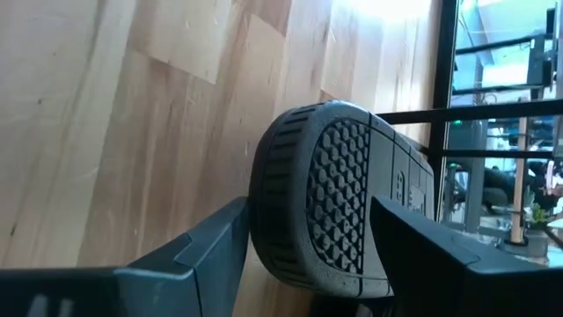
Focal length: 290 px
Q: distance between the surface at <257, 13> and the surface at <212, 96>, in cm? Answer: 6.0 centimeters
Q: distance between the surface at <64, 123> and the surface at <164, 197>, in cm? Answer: 4.8 centimeters
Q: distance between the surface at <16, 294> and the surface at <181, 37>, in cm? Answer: 12.3 centimeters
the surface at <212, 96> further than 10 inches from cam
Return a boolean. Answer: false
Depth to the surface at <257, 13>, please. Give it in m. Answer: 0.166 meters
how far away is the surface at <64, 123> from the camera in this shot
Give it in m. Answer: 0.102 meters
